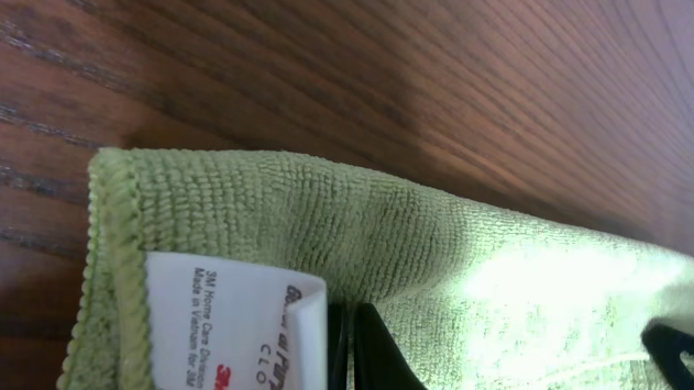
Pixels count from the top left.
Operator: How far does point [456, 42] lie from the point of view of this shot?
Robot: about 12.2 cm
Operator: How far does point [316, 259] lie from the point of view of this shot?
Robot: about 8.9 cm
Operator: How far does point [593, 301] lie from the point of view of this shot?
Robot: about 17.3 cm
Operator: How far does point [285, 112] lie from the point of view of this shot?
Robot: about 8.8 cm
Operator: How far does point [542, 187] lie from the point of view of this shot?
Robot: about 16.2 cm
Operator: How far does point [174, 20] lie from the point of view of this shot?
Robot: about 7.3 cm
